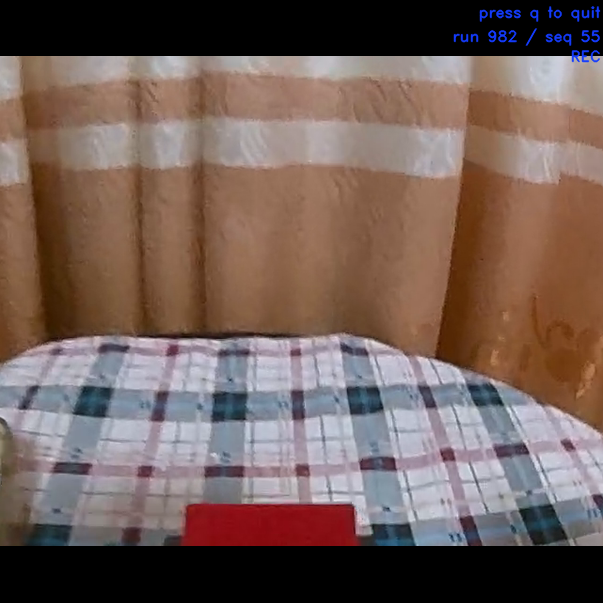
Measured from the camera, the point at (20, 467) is 27.2 centimeters away.
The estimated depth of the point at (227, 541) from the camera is 9.2 centimeters.
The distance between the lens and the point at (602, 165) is 48.0 centimeters.
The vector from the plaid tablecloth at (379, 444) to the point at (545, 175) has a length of 25.8 centimeters.
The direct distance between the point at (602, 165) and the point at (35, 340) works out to 52.7 centimeters.
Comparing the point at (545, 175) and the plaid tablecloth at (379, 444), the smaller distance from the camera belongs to the plaid tablecloth at (379, 444).
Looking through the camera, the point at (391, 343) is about 43.5 centimeters away.
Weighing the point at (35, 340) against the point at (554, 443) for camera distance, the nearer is the point at (554, 443).
